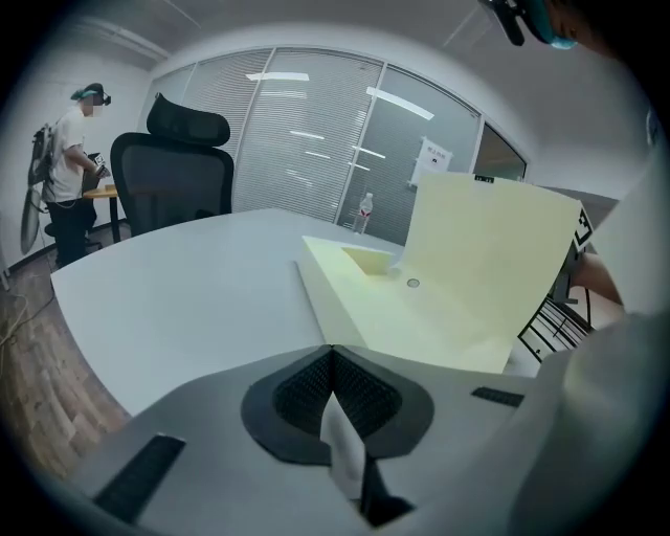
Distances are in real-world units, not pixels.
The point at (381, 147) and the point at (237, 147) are 1.29 m apart.
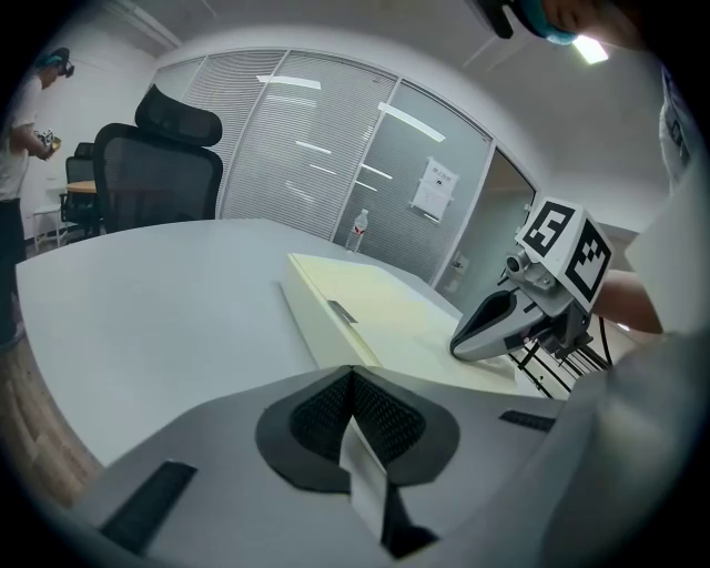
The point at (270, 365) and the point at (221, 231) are 0.46 m apart.
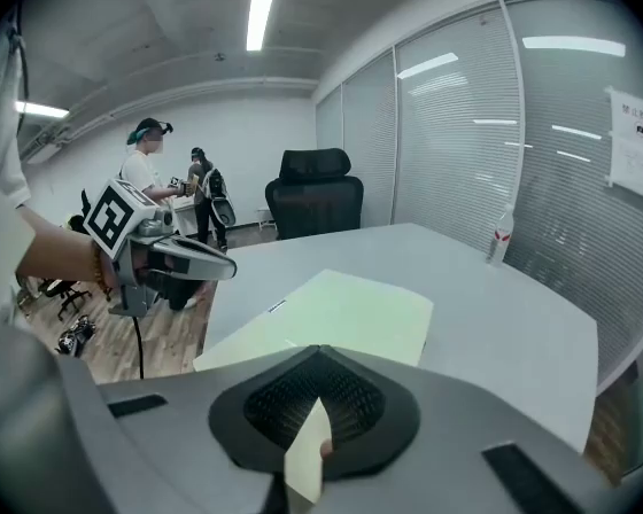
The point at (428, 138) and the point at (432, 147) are 0.09 m apart.
